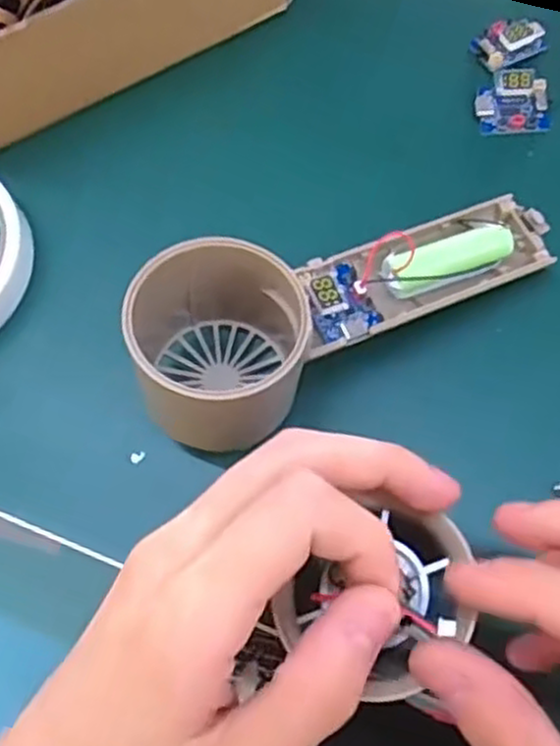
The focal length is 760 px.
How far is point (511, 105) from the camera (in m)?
0.317
